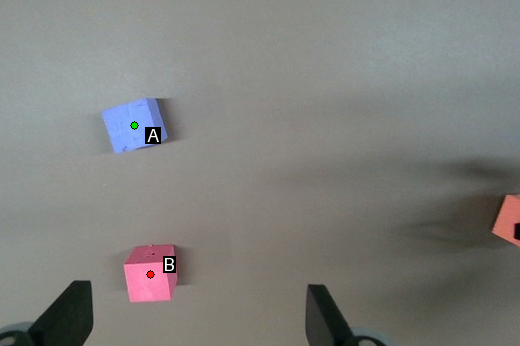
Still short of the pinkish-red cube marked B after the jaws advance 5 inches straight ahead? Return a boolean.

True

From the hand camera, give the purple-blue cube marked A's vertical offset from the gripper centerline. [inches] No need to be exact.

4 inches up.

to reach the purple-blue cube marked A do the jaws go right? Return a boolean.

False

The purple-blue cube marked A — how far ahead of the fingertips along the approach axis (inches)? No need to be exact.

12 inches.

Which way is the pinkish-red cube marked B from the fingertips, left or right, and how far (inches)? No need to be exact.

4 inches left.

